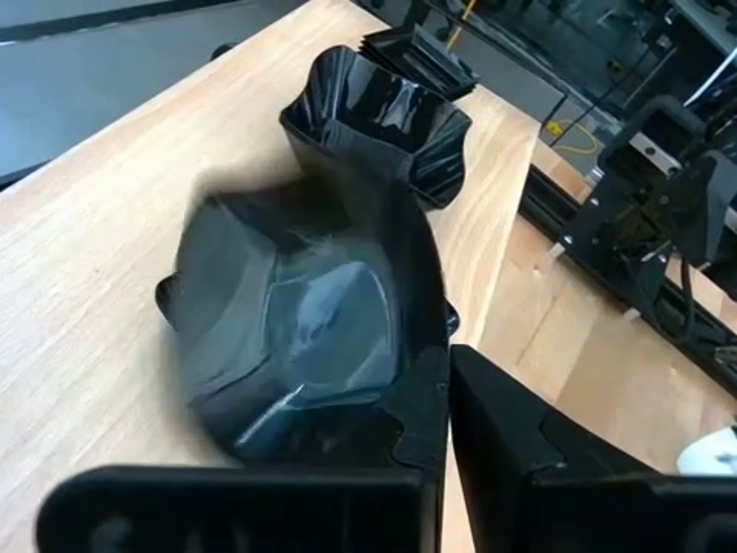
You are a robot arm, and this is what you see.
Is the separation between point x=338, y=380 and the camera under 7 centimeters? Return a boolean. False
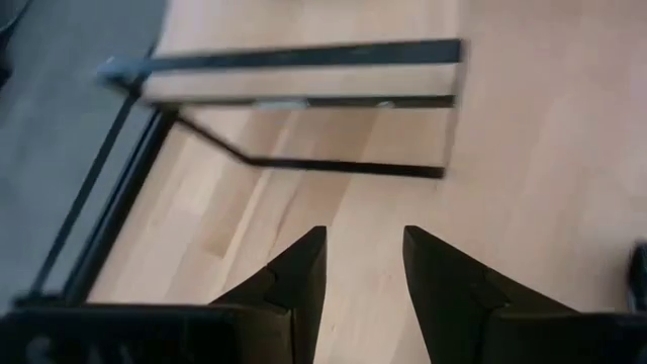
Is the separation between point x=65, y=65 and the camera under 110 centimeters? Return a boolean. False
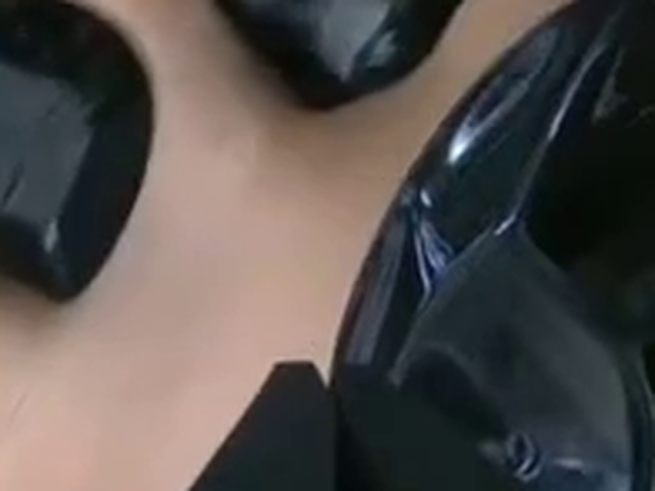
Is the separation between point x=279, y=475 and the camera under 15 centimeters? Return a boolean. True
